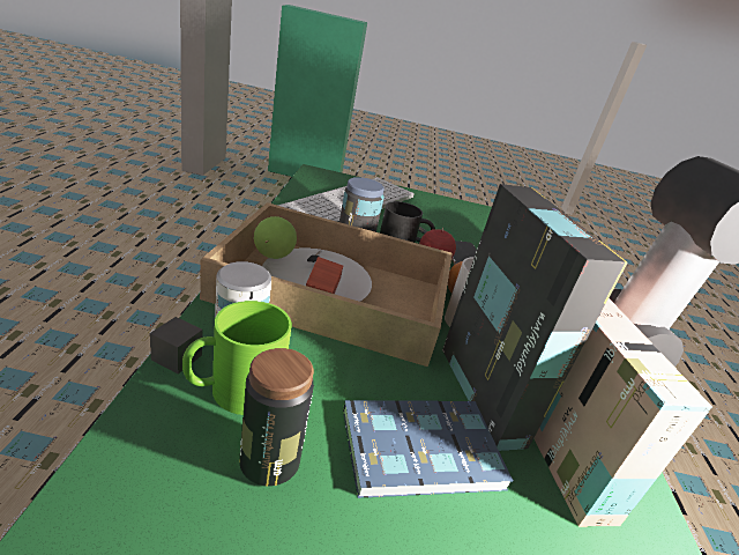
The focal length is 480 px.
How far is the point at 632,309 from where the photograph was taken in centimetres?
65.0

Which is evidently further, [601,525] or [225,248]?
[225,248]

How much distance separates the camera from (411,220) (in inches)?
40.68

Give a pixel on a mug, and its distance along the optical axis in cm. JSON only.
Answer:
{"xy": [403, 223], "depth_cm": 103.5}

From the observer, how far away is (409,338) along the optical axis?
0.730 metres

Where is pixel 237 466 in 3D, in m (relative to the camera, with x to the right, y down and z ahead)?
(-0.147, 0.211, 0.540)

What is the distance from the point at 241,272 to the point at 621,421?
0.497m

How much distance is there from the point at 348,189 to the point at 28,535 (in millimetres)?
730

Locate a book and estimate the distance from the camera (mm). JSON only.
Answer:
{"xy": [422, 449], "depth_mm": 586}

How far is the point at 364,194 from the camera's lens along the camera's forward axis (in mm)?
961

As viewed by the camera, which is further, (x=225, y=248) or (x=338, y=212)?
(x=338, y=212)

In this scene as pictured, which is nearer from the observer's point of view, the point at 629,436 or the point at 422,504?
the point at 629,436

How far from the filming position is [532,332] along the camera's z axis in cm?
56.2

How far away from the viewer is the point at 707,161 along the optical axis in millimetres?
600

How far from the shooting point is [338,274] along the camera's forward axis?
0.802 meters

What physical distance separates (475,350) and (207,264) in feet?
1.389

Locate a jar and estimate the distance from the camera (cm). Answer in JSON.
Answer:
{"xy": [361, 204], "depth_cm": 96.8}

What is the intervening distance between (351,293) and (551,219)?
0.398 metres

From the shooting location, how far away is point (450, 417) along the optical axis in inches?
25.16

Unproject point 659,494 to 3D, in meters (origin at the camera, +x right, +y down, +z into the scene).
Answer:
(0.373, 0.278, 0.621)
